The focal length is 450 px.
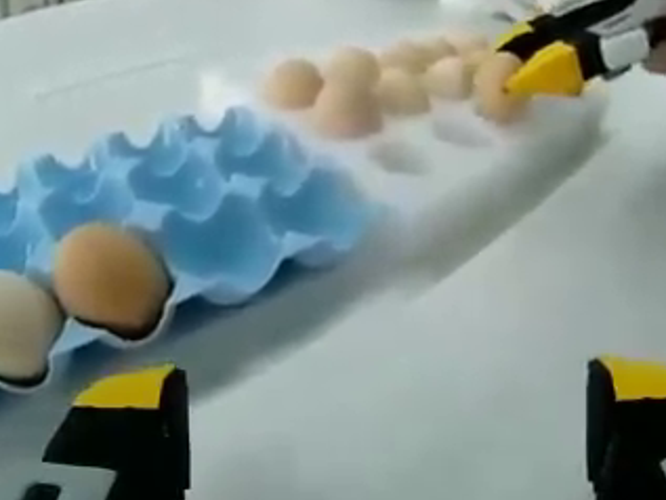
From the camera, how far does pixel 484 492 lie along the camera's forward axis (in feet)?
0.430

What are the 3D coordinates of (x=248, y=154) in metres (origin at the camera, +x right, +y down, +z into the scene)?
(-0.048, -0.052, 0.242)

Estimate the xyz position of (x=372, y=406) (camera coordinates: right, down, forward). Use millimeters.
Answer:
(14, 59, 160)

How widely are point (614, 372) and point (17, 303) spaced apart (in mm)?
175

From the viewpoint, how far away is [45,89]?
0.377 metres

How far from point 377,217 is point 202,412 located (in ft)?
0.369

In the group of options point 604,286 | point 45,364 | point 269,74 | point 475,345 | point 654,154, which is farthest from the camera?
point 654,154

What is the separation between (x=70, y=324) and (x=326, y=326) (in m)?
0.103

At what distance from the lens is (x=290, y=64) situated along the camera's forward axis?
0.272 m

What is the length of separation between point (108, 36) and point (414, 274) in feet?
1.853

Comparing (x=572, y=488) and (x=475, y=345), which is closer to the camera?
(x=572, y=488)

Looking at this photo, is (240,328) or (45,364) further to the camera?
(240,328)

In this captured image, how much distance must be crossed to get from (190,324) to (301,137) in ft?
0.399

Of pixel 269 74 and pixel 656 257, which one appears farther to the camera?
pixel 269 74

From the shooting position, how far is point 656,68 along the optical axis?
24.5cm

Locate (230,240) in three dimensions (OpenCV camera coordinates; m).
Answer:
(-0.045, -0.003, 0.191)

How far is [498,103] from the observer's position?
0.253m

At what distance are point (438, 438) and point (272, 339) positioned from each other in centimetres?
7.6

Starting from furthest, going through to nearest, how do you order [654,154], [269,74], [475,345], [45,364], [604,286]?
[654,154]
[269,74]
[604,286]
[475,345]
[45,364]

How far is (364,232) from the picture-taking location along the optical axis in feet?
0.654

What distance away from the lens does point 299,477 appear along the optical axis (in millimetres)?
138

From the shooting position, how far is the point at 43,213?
175 mm

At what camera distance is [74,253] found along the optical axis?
135 mm
